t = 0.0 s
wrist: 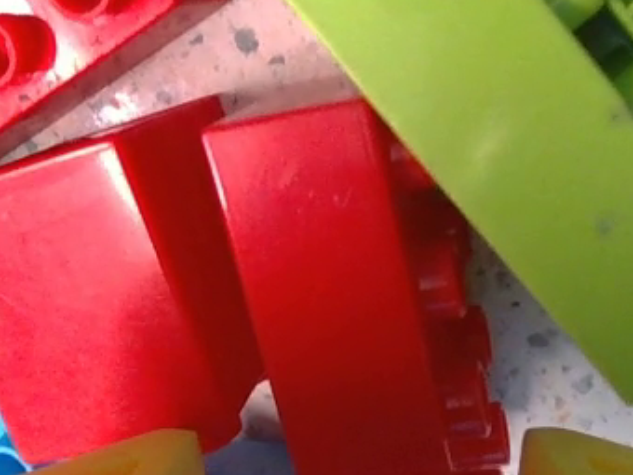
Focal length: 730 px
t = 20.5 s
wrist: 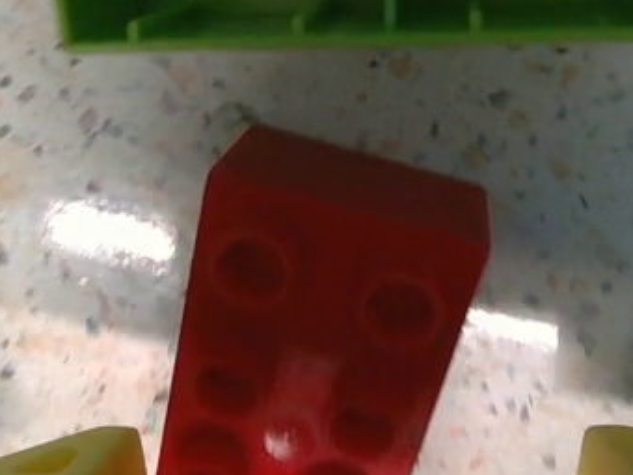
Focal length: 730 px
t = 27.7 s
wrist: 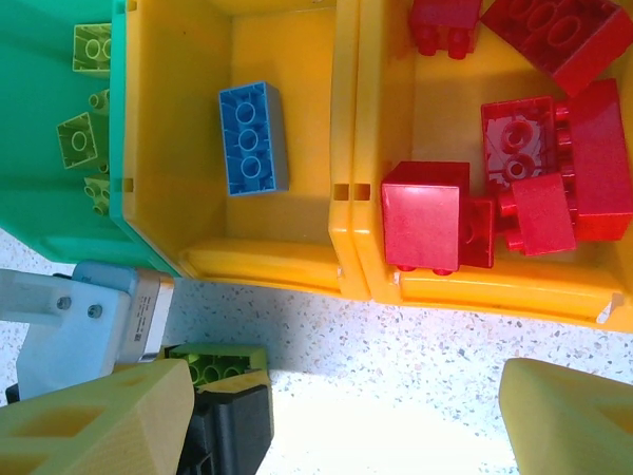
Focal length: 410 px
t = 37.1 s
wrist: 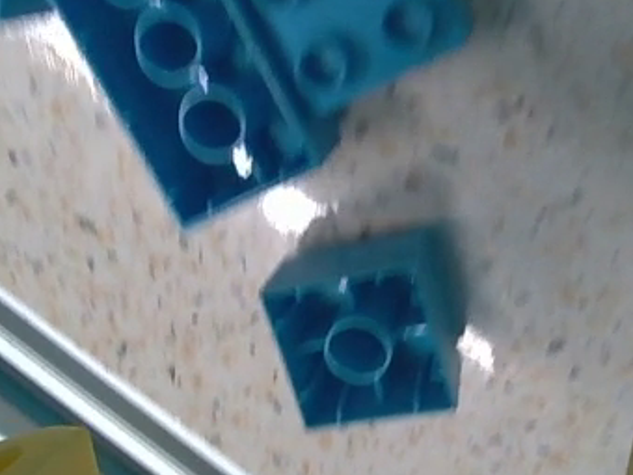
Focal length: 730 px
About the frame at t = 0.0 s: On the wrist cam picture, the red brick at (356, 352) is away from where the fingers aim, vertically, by 1.9 cm up.
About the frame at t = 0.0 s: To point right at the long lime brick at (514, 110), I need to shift 1.5 cm to the right and 4.8 cm up.
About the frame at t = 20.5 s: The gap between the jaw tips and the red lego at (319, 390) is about 1.5 cm.
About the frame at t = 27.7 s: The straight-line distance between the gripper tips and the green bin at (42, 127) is 29.1 cm.
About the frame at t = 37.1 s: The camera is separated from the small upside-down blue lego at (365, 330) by 14.4 cm.
